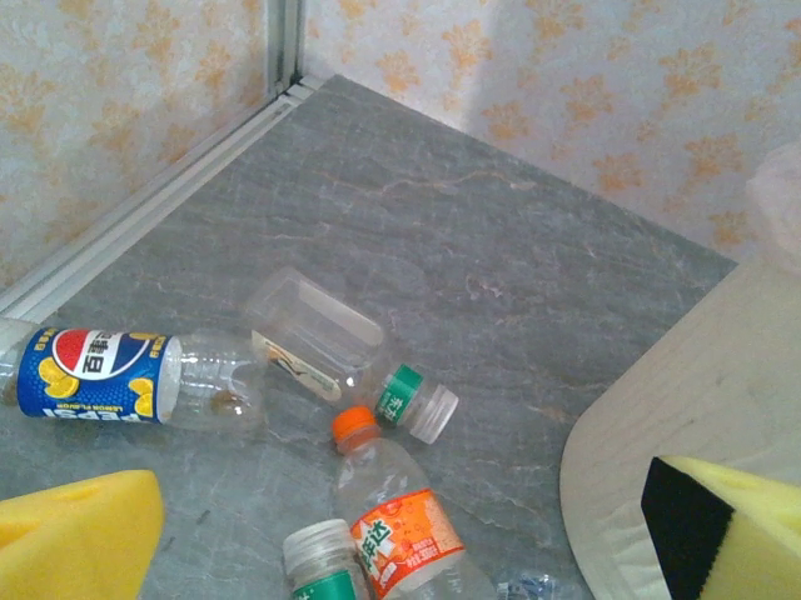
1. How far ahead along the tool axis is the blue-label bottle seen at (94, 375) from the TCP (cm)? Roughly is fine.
about 17 cm
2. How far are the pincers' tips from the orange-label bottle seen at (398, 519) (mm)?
about 210 mm
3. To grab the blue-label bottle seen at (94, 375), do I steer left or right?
left
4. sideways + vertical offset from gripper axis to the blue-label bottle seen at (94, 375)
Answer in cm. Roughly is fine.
18 cm to the left, 9 cm down
